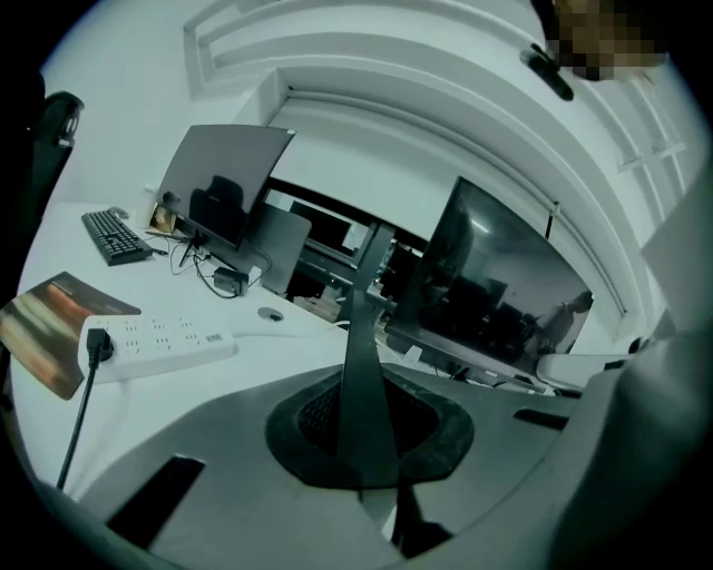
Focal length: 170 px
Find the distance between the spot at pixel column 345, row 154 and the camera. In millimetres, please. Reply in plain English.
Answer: In this image, the depth of the spot at pixel column 345, row 154 is roughly 681mm.
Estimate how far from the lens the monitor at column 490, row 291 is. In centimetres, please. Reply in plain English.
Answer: The monitor at column 490, row 291 is at a depth of 29.4cm.
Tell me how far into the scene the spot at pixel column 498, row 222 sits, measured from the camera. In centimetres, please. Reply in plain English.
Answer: The distance from the camera to the spot at pixel column 498, row 222 is 27.3cm.
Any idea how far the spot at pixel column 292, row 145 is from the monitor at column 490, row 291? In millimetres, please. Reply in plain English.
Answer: distance from the spot at pixel column 292, row 145 to the monitor at column 490, row 291 is roughly 1034mm
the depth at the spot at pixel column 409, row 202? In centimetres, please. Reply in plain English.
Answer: In camera coordinates, the spot at pixel column 409, row 202 has a depth of 68.5cm.
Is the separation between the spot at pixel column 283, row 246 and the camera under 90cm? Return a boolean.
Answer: True
